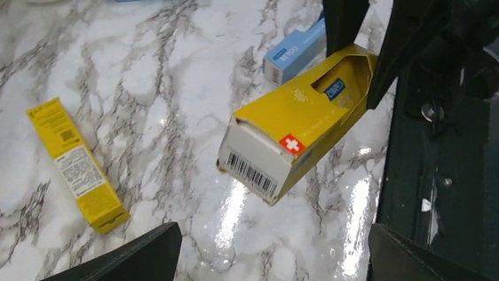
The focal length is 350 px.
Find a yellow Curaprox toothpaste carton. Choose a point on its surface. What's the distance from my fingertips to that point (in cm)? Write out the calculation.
Where the fingertips would meet: pixel (270, 232), depth ≈ 14.9 cm
Yellow Curaprox toothpaste carton: pixel (99, 202), depth ≈ 35.7 cm
Ahead = object depth - fingertip depth = 35.7 - 14.9 = 20.8 cm
Right of the fingertips ≈ -18.6 cm
Down from the fingertips ≈ -0.4 cm
Straight-line distance = √(ahead² + right² + down²) = √(20.8² + (-18.6)² + (-0.4)²) = 27.9 cm
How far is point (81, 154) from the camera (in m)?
0.373
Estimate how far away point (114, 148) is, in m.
0.416
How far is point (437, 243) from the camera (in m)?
0.400
